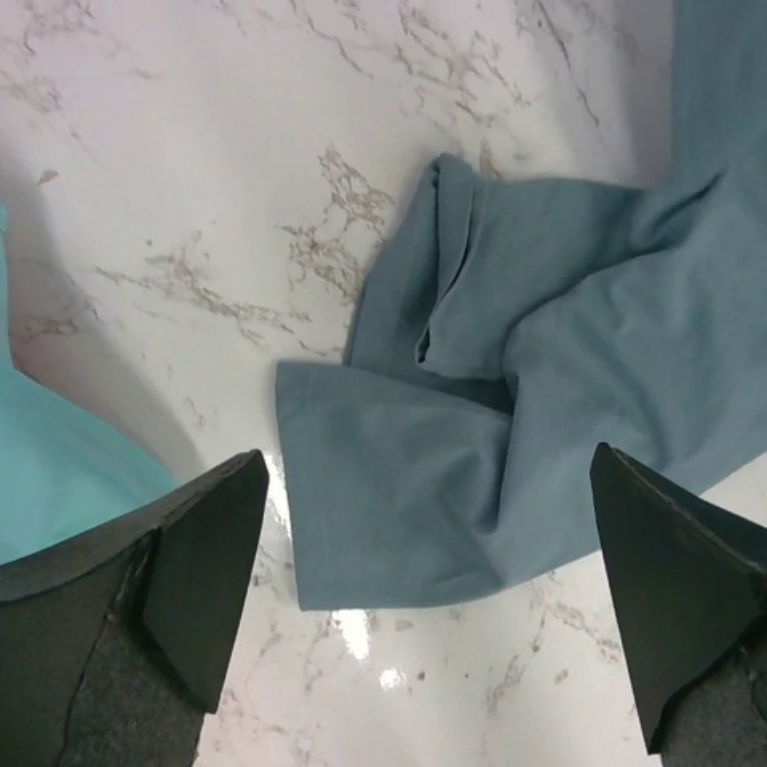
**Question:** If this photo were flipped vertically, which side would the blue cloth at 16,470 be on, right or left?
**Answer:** left

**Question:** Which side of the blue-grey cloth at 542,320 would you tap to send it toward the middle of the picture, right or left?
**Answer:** right

